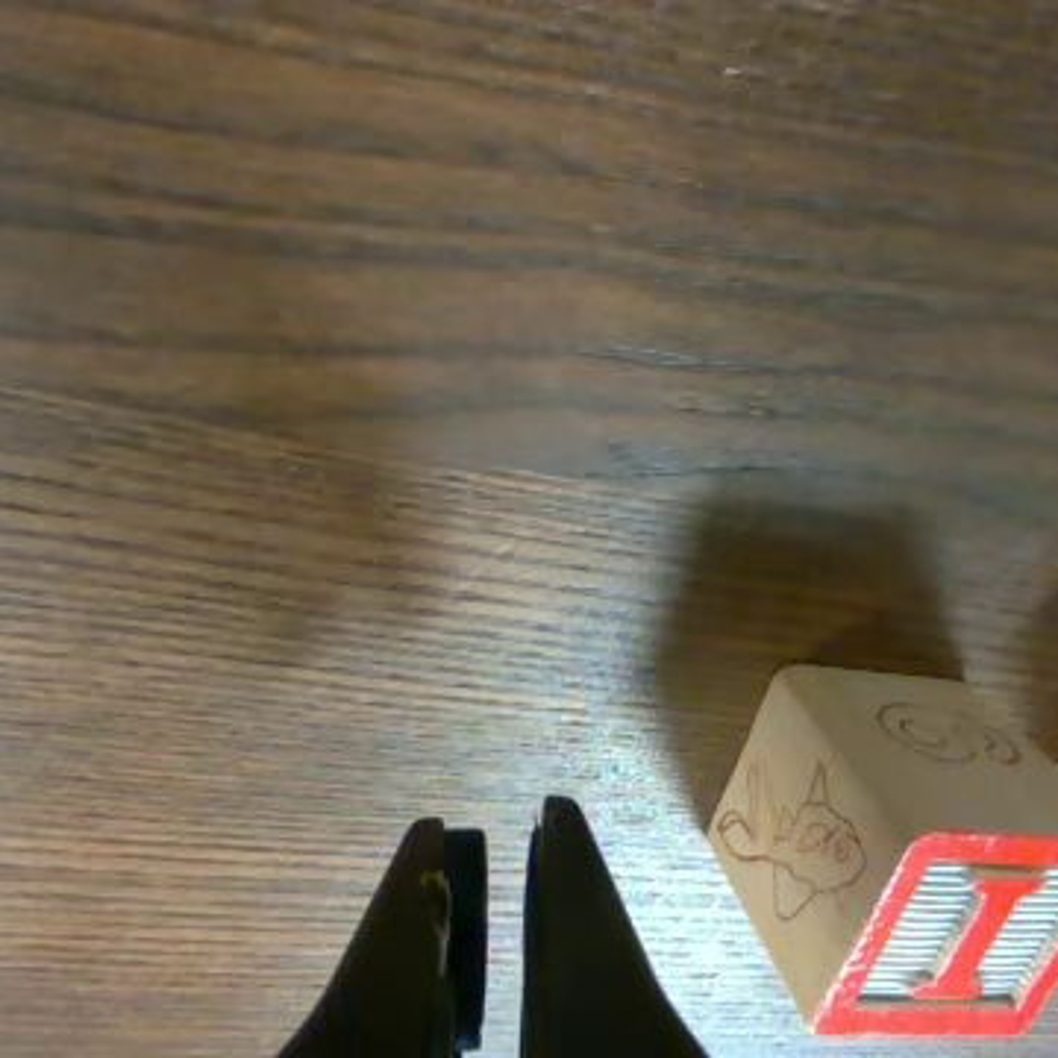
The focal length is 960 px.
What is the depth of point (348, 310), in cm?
9.3
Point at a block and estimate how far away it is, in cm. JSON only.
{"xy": [927, 865], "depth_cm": 9.6}
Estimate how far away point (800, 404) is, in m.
0.106
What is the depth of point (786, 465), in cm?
10.9
